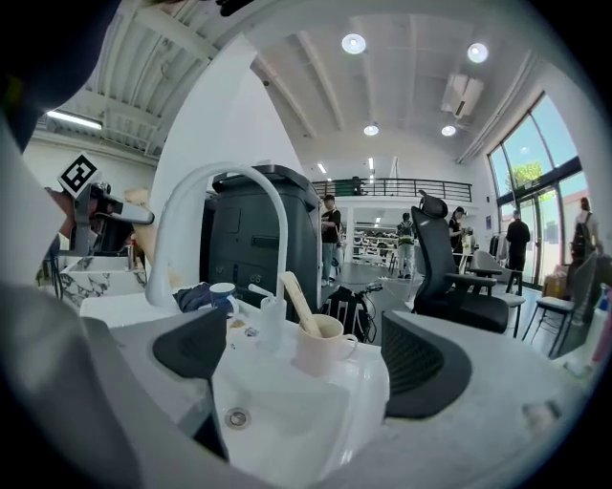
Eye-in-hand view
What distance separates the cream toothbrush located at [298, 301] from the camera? From the viewpoint of this photo, the cream toothbrush located at [298, 301] is 25.2 centimeters away.
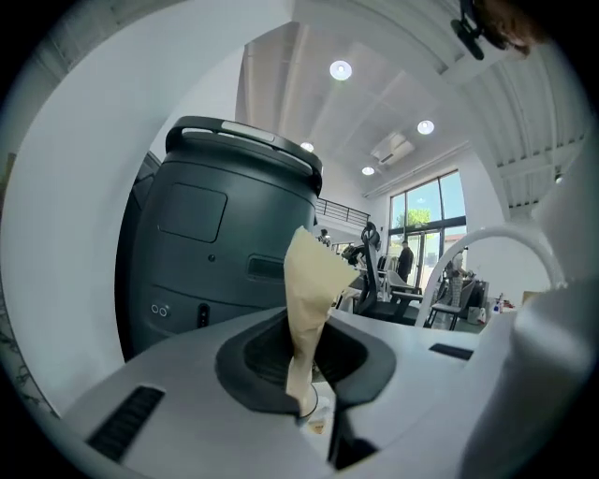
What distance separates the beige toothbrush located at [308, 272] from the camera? From the viewpoint of this photo, the beige toothbrush located at [308, 272] is 7.9 centimeters away.
